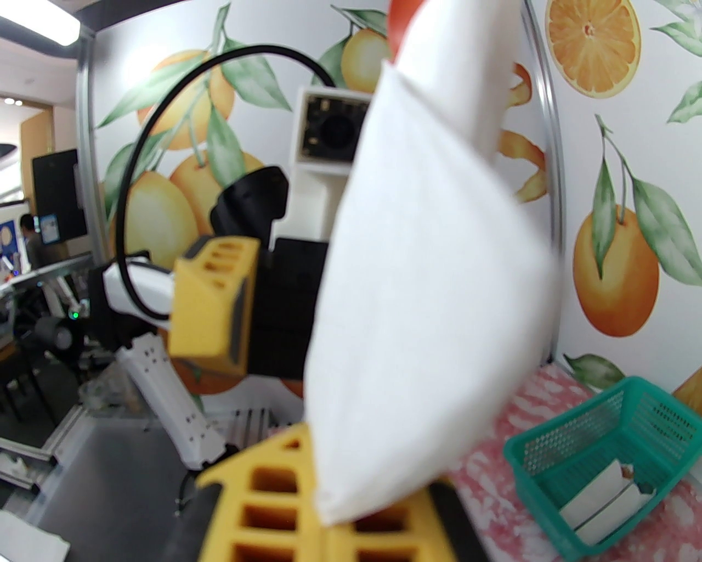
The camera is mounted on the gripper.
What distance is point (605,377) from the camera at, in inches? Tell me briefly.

The range from the camera to point (605,377) is 23.6 in.

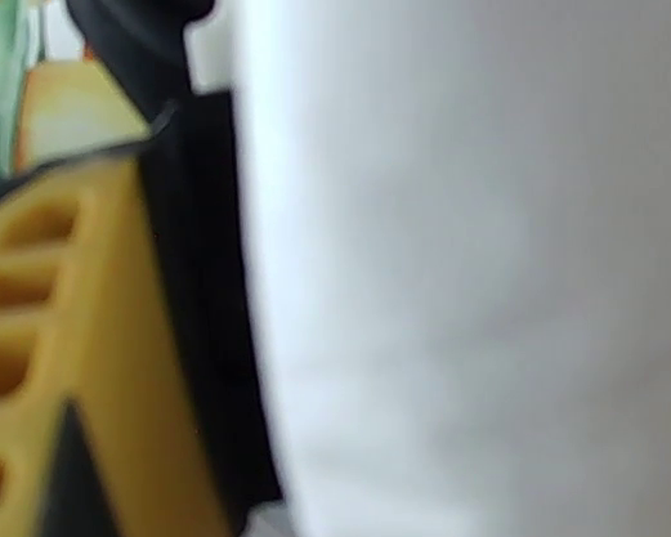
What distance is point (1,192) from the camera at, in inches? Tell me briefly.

The range from the camera to point (1,192) is 4.1 in.

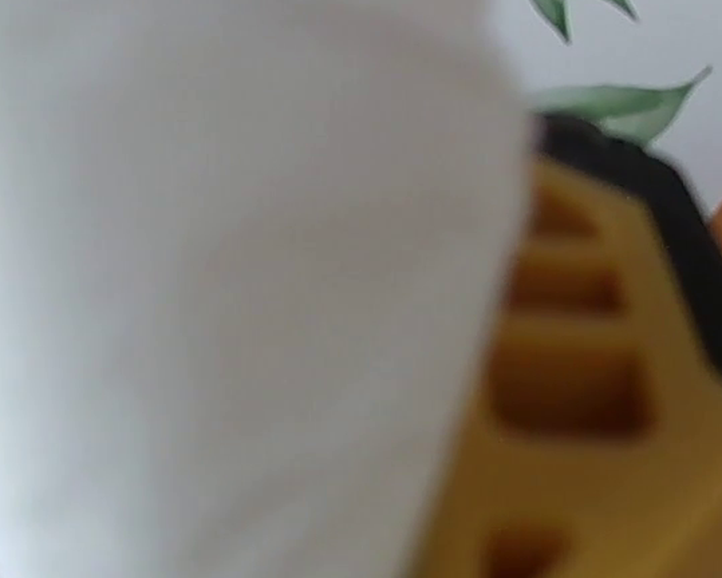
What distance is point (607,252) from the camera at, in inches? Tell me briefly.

The range from the camera to point (607,252) is 2.6 in.

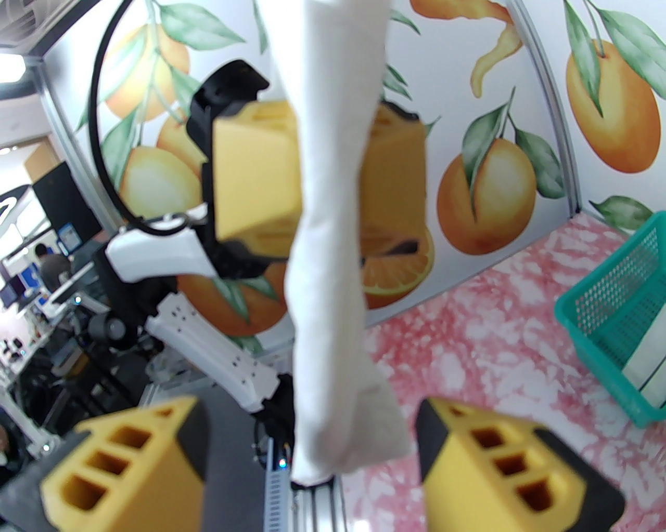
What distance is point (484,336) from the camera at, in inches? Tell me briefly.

The range from the camera to point (484,336) is 21.1 in.

